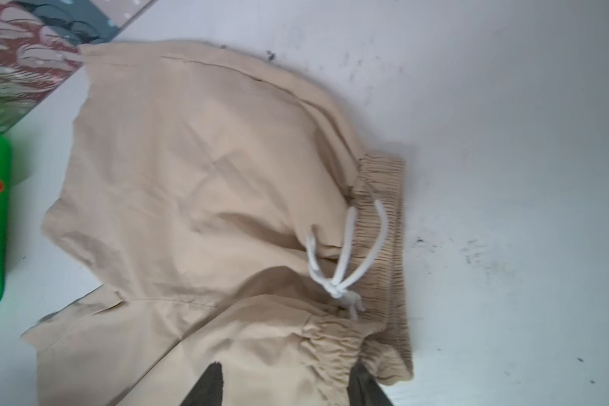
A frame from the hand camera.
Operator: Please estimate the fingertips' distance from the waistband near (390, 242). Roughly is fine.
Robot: About 15 cm.
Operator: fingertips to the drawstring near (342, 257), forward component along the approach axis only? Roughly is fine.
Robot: About 10 cm.
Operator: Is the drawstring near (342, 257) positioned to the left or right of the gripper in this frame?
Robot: Right.
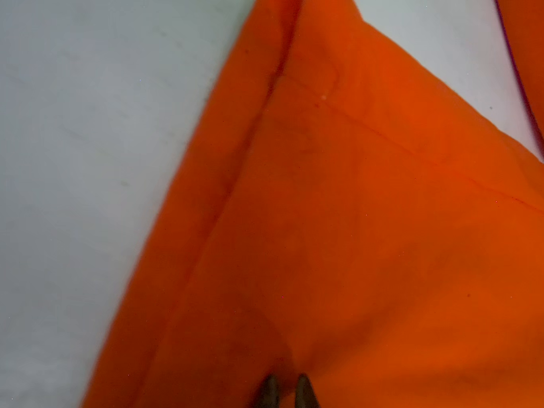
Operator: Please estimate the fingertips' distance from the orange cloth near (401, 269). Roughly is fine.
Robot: About 6 cm.
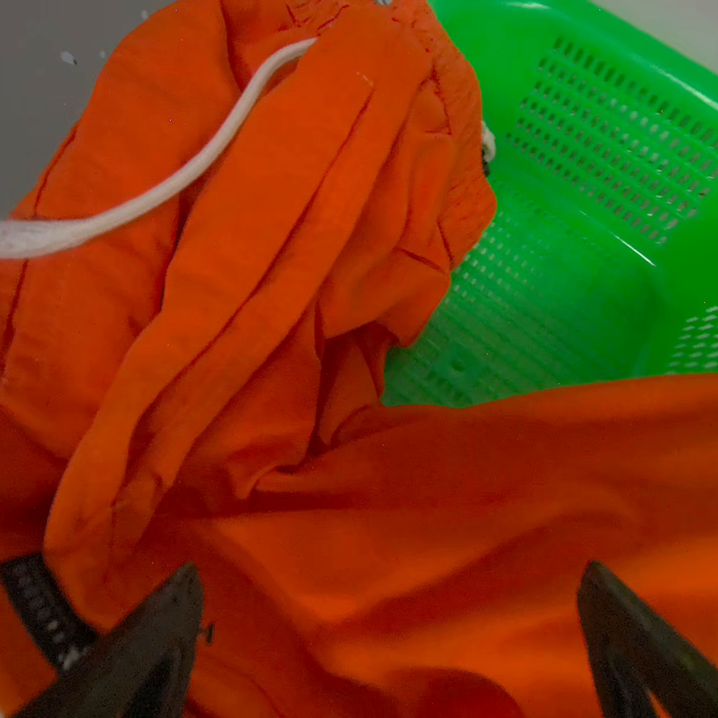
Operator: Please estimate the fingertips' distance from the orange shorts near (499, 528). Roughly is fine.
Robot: About 6 cm.
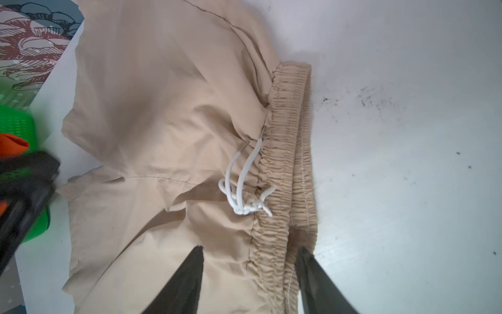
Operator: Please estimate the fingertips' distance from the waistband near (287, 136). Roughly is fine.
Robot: About 12 cm.
